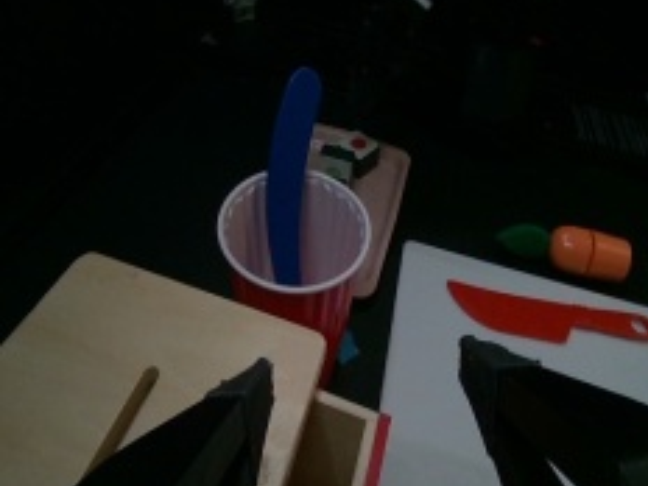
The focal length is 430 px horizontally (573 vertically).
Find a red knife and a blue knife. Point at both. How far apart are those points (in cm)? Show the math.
Red knife: pixel (504, 311), depth ≈ 38.9 cm
Blue knife: pixel (294, 127), depth ≈ 29.0 cm
Offset across the image ≈ 19.9 cm
Depth offset = 38.9 − 29.0 = 9.9 cm
Distance = √(offset across the image² + depth offset²) = √(19.9² + 9.9²) = 22.2 cm
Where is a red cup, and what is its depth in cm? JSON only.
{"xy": [336, 230], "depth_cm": 30.8}
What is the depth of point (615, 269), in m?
0.409
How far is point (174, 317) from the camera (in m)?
0.219
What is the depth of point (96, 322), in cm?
21.2
